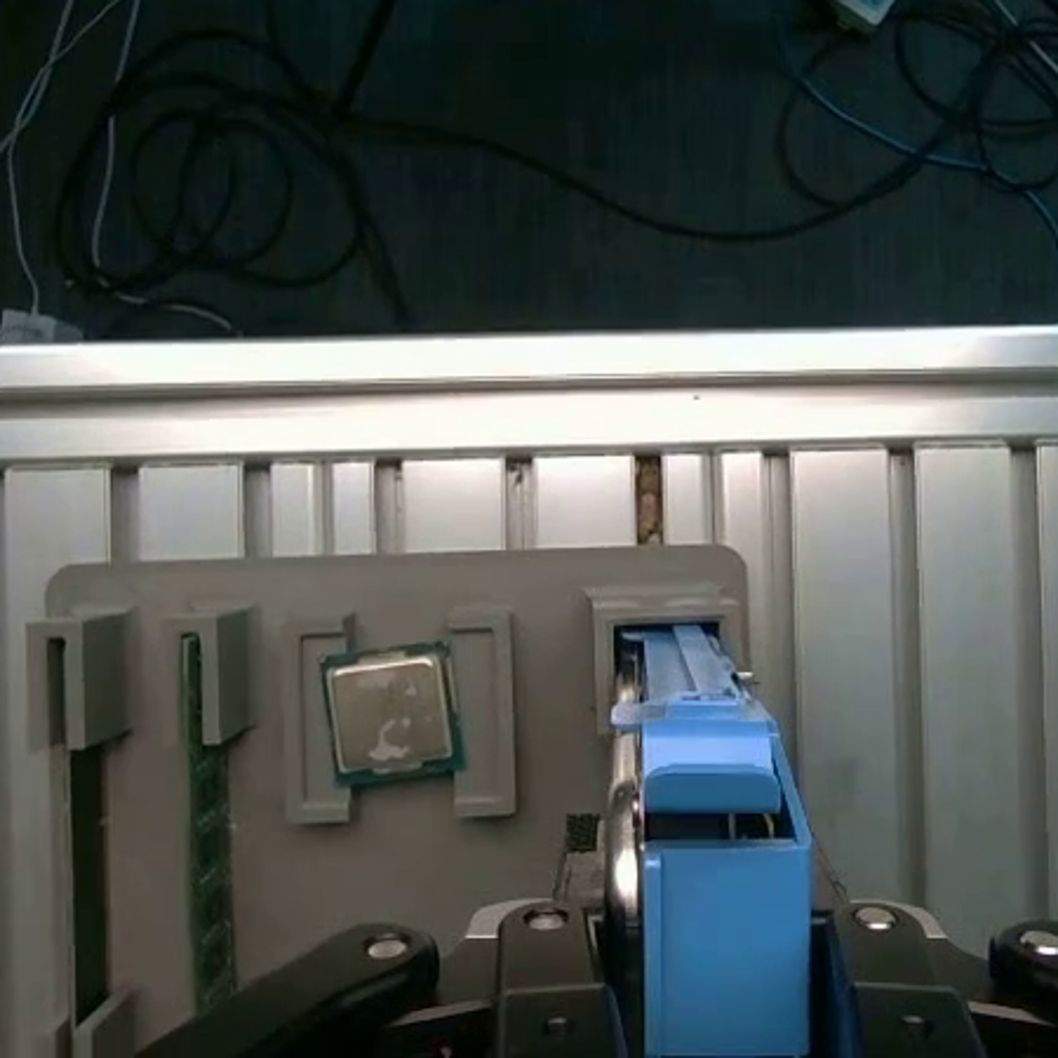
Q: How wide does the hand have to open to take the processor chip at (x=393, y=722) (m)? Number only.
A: 0.034
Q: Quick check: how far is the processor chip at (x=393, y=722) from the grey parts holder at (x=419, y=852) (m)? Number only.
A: 0.042
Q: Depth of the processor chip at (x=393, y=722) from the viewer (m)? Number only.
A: 0.263
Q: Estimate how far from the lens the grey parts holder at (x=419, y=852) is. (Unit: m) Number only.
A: 0.273
